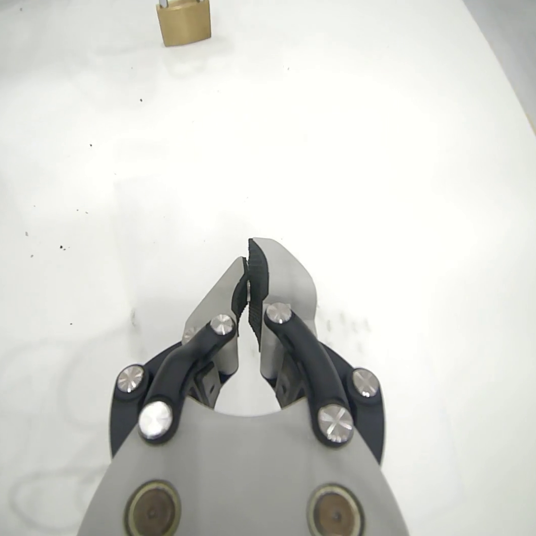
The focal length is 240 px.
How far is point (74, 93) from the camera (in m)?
0.197
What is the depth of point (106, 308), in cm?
16.1
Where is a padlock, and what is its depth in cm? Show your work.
Position in the image: (184, 22)
Edge pixels: (159, 23), (210, 20)
Apparent size = √((210 − 159)² + (23 − 20)²) = 51 px
True size ≈ 4.4 cm
Depth = focal length × true size ÷ apparent size = 240 × 4.4 ÷ 51 = 20.7 cm
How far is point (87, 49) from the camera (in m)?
0.207
